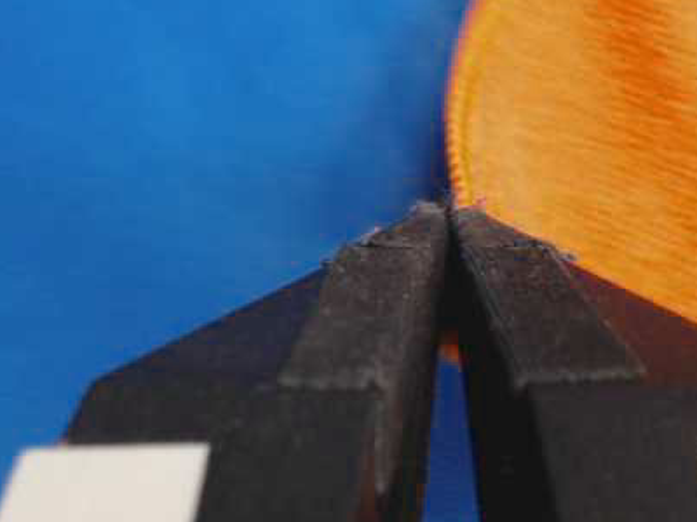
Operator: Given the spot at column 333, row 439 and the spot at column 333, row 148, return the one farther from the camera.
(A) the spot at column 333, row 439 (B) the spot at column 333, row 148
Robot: (B)
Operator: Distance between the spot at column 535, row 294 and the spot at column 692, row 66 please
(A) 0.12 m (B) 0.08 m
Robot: (A)
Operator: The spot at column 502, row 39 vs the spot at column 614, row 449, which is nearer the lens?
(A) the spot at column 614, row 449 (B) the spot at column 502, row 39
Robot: (A)
